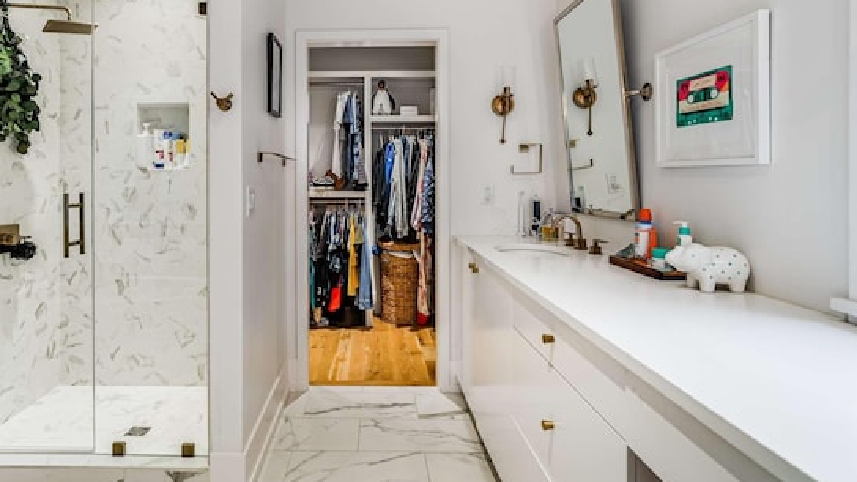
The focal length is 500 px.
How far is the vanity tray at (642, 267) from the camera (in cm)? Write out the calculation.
Opposite edges: (609, 256), (684, 279)
Actual size ≈ 27.0 cm
Apparent size = √((684 - 609)² + (279 - 256)²) = 78 px
Depth = focal length × actual size / apparent size = 500 × 27.0 / 78 = 173.1 cm
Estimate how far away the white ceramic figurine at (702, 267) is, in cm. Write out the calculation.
Opposite edges: (664, 259), (751, 270)
Actual size ≈ 25.8 cm
Apparent size = √((751 - 664)² + (270 - 259)²) = 88 px
Depth = focal length × actual size / apparent size = 500 × 25.8 / 88 = 146.6 cm
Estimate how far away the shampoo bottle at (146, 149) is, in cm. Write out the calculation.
Opposite edges: (145, 123), (145, 169)
Actual size ≈ 24.0 cm
Apparent size = 169 - 123 = 46 px
Depth = focal length × actual size / apparent size = 500 × 24.0 / 46 = 260.9 cm
